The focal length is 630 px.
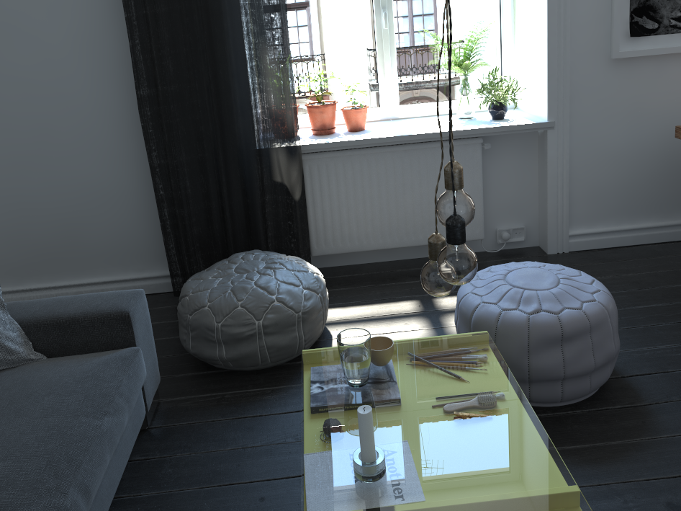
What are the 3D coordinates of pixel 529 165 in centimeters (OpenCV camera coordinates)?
(108, -51, 359)

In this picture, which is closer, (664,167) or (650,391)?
(650,391)

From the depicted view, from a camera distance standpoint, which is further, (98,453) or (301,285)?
(301,285)

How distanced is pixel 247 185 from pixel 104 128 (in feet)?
2.69

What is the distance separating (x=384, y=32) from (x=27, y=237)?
7.59 ft

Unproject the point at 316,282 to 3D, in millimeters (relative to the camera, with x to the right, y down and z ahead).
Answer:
(-107, 118, 2836)

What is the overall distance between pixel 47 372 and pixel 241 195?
145 cm

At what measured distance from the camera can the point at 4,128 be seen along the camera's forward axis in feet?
10.6

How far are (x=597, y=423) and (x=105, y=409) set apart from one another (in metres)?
1.62

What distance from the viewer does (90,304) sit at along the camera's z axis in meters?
2.33

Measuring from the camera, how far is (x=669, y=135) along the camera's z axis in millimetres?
3458

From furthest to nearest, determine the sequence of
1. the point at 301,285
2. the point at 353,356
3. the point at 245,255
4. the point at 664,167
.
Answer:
1. the point at 664,167
2. the point at 245,255
3. the point at 301,285
4. the point at 353,356

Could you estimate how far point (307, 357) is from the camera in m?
11.8

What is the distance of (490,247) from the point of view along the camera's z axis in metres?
3.76

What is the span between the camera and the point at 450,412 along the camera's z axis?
411 inches

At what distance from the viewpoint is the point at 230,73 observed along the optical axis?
3079mm

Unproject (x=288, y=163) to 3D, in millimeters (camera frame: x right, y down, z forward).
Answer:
(-269, -474, 3237)

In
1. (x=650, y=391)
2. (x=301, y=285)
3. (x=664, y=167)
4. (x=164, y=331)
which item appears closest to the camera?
(x=650, y=391)

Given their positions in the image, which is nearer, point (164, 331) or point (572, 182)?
point (164, 331)

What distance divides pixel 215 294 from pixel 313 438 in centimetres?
923

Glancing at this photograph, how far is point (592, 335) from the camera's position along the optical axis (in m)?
2.27

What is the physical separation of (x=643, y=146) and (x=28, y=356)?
3162mm

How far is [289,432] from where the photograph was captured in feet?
7.75
